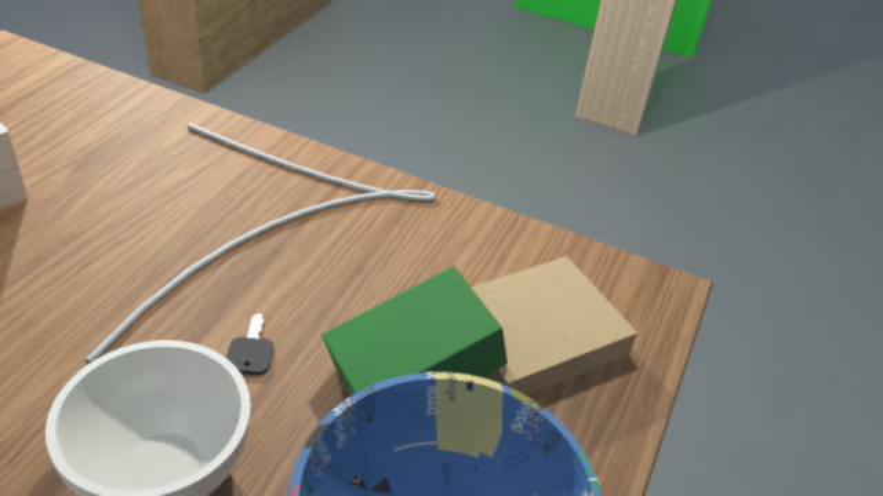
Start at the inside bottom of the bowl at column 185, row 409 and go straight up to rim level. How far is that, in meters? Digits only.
0.044
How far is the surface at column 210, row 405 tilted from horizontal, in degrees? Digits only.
53
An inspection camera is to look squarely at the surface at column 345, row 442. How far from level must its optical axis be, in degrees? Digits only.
23
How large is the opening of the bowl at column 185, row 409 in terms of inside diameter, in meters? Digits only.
0.087
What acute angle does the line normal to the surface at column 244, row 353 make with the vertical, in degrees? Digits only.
0
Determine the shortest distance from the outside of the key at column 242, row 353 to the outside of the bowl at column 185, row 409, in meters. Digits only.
0.033
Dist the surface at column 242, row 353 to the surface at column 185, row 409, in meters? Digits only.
0.054
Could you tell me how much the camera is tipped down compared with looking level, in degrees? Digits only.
41
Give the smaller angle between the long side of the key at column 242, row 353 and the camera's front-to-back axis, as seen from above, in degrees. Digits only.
4
